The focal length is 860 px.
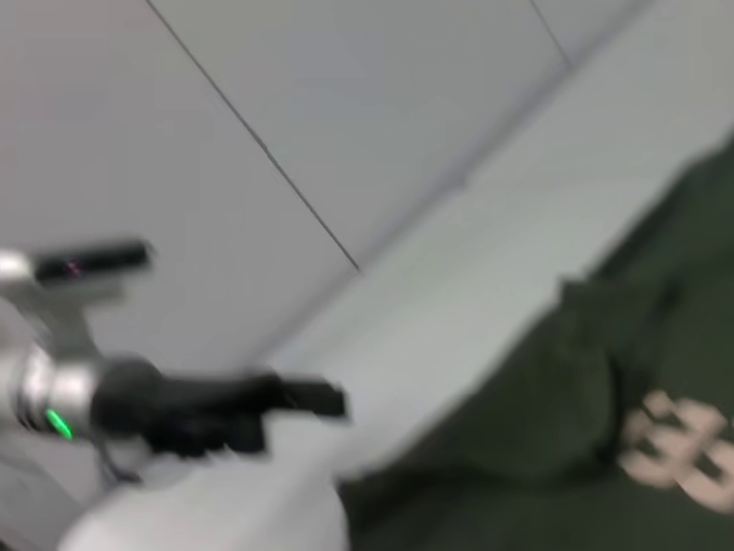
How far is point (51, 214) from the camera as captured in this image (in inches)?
34.82

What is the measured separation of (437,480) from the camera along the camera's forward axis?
55.4 cm

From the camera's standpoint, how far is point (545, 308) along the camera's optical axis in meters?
0.673

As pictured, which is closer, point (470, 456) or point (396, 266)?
point (470, 456)

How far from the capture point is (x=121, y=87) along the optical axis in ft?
2.954

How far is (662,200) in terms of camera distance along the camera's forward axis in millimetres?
662

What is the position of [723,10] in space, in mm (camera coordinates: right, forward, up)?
(392, 949, 291)

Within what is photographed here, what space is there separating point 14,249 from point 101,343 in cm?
12.9

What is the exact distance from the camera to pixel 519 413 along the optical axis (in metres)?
0.541

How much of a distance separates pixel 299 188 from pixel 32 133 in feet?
0.938

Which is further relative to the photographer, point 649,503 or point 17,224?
point 17,224

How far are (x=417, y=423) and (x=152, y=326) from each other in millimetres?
396

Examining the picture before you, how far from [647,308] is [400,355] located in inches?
10.67

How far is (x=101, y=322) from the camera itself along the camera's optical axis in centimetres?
91.7

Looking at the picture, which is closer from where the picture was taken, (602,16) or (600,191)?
(600,191)

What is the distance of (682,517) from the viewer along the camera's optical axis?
0.410 metres

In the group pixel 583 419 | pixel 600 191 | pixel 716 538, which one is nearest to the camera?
pixel 716 538

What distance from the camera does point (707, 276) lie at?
0.551 m

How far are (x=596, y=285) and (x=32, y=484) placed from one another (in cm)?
154.9

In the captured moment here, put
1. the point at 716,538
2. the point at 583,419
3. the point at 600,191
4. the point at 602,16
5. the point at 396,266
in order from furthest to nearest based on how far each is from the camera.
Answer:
the point at 602,16 > the point at 396,266 > the point at 600,191 > the point at 583,419 > the point at 716,538

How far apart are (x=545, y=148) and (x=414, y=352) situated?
0.333m

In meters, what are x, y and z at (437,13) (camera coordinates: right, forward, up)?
(0.085, 1.048, 0.317)

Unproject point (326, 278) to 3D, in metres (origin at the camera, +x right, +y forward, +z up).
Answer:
(-0.048, 1.025, -0.003)
